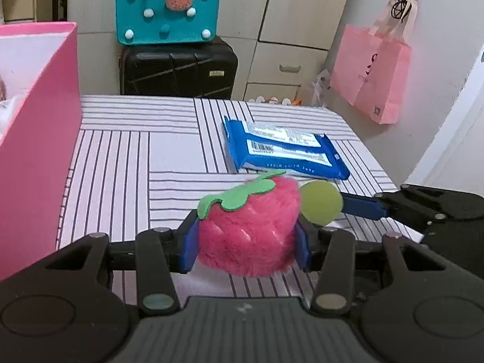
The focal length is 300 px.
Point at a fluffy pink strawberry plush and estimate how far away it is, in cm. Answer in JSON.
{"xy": [248, 228], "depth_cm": 13.6}
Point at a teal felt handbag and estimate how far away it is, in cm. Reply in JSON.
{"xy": [167, 5], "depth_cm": 70.3}
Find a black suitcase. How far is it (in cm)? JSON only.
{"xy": [179, 70], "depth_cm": 82.1}
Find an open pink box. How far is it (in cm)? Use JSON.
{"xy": [15, 157], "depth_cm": 11.5}
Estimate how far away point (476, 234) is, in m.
0.14
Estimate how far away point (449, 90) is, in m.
0.66
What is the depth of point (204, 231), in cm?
14.1
